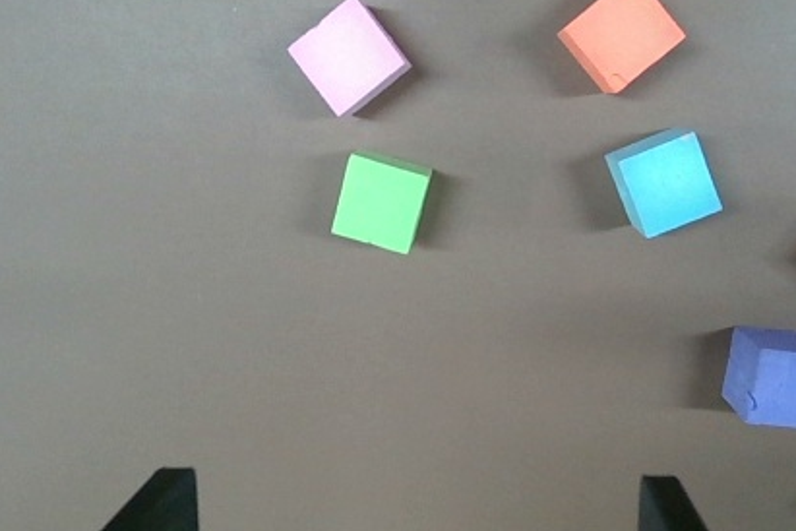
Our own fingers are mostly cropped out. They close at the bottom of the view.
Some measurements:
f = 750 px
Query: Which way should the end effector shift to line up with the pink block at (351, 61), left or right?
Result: The pink block at (351, 61)? left.
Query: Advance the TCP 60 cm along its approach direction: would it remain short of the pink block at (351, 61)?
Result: no
